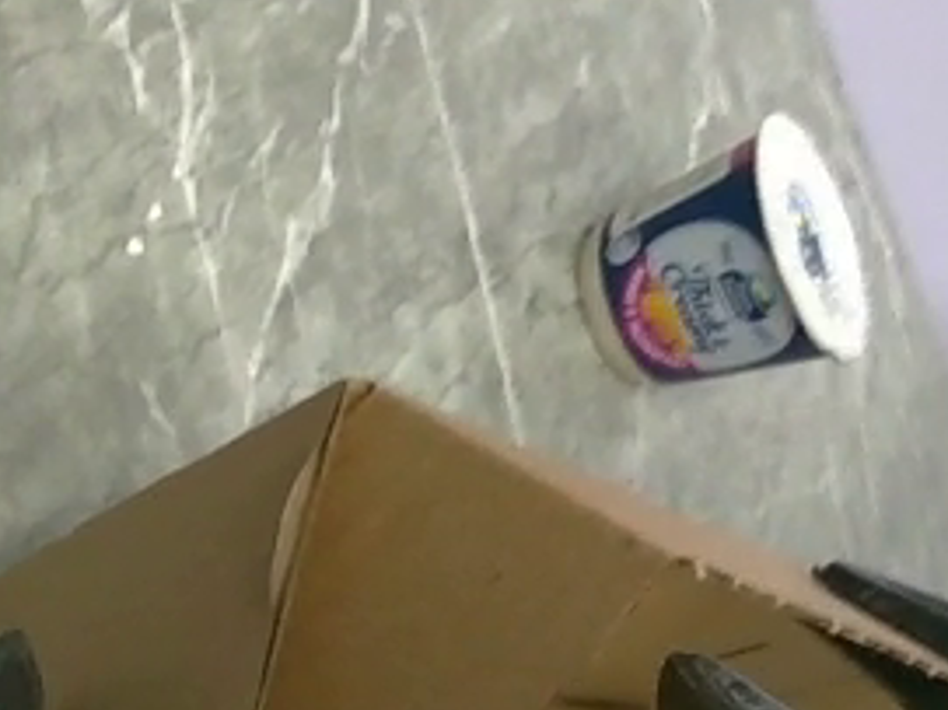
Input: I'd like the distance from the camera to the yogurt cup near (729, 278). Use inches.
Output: Roughly 14.7 inches
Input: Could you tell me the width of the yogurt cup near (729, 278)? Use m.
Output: Roughly 0.059 meters
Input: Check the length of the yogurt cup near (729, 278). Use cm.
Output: Roughly 8.6 centimeters
